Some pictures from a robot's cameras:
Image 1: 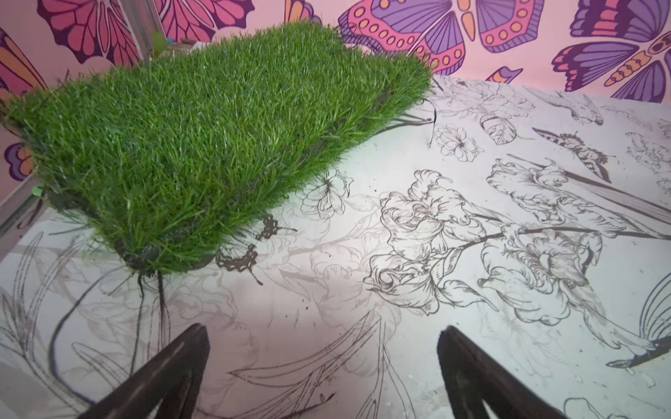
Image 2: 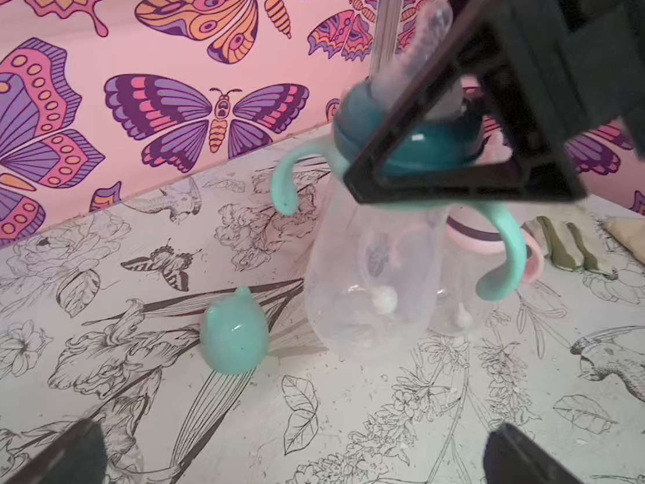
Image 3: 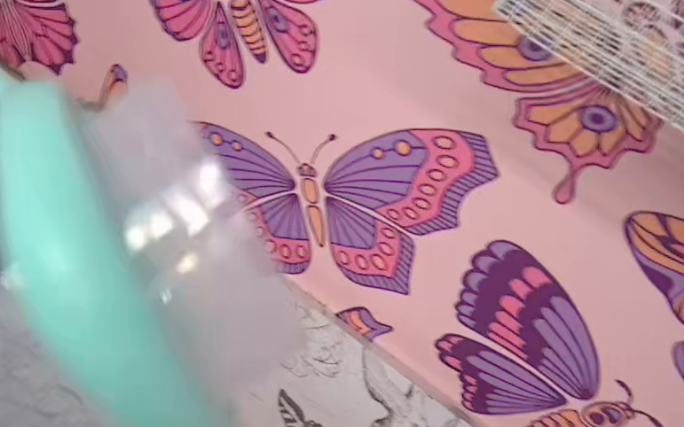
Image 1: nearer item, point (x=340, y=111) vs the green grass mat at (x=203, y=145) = The green grass mat at (x=203, y=145)
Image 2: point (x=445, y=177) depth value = 0.151 meters
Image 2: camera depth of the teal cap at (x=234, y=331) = 0.350 meters
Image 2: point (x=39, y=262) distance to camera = 0.452 meters
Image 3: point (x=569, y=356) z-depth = 0.631 meters
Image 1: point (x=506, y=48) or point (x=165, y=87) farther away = Point (x=506, y=48)
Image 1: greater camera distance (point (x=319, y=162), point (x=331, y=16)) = Point (x=331, y=16)
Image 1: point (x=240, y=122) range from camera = 0.189 meters
